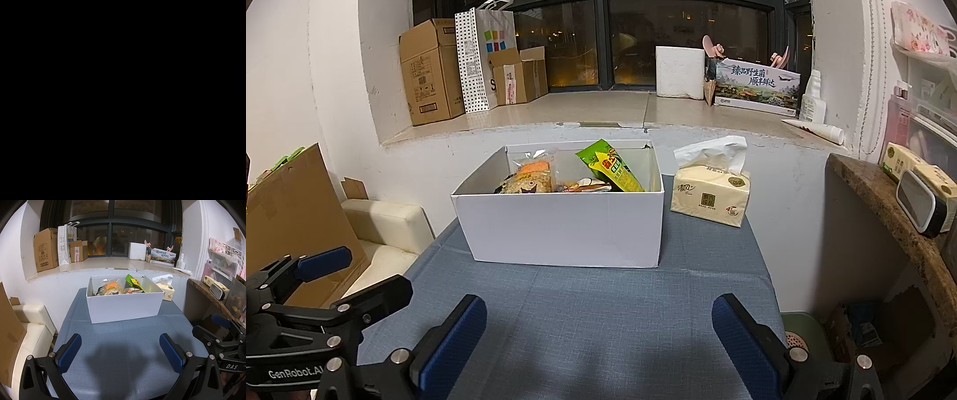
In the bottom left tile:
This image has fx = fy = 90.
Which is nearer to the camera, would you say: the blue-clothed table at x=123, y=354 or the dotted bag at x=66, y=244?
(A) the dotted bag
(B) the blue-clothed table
(B) the blue-clothed table
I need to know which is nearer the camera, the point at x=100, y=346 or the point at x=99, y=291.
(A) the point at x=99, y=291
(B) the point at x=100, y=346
(B) the point at x=100, y=346
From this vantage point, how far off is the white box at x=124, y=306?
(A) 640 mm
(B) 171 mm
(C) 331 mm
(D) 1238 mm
(C) 331 mm
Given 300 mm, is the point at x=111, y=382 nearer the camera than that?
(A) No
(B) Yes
(B) Yes
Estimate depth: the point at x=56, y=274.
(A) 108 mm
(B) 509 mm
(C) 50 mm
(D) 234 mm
(B) 509 mm
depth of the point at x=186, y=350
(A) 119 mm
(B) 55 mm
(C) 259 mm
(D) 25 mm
(C) 259 mm
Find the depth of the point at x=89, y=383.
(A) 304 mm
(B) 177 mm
(B) 177 mm
